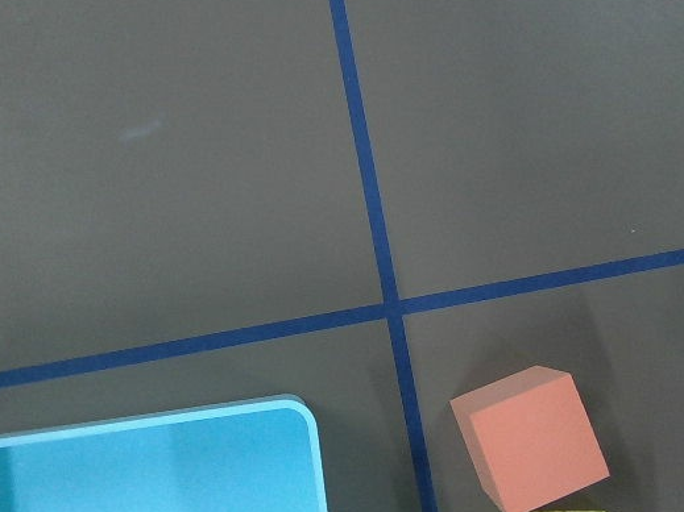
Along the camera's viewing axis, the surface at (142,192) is 0.401 m out.
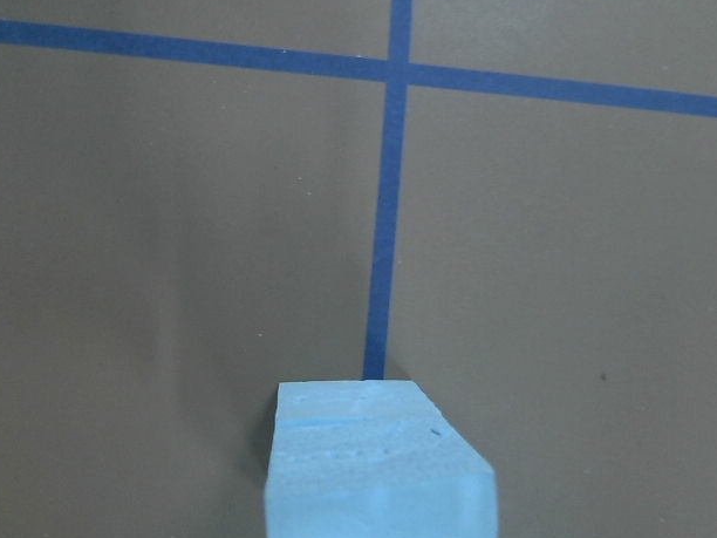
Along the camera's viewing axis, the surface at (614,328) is 0.264 m out.
